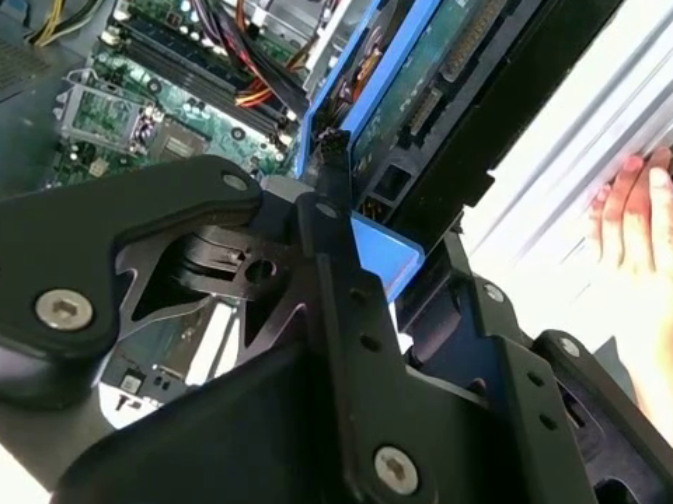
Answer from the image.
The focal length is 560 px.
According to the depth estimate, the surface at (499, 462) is 3.2 inches from the camera.
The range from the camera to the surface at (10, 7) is 16.6 inches.
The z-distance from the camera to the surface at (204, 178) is 4.1 inches.
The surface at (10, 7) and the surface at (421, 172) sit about 17.1 inches from each other.
